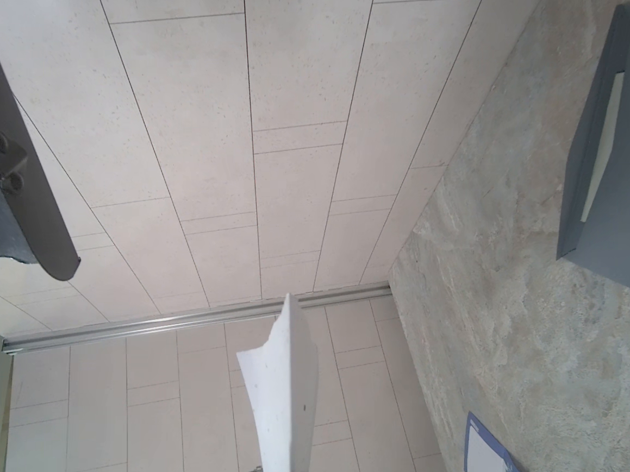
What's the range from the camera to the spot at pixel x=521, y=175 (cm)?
around 49.0 centimetres

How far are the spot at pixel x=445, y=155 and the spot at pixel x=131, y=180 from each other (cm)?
around 48.3 centimetres

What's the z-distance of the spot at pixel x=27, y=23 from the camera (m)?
around 0.344 metres

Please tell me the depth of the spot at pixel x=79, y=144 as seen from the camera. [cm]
around 44.9 centimetres

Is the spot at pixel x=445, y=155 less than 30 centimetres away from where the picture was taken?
no

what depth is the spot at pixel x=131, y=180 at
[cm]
around 51.0 centimetres

